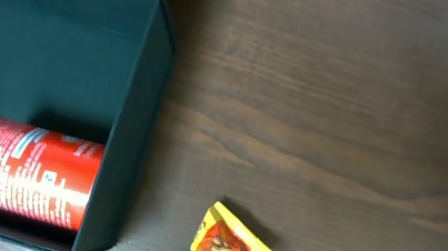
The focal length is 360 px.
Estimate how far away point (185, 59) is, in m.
0.32
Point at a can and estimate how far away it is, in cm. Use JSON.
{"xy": [20, 169], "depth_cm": 23.1}
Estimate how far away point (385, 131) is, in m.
0.32
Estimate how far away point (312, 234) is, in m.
0.30
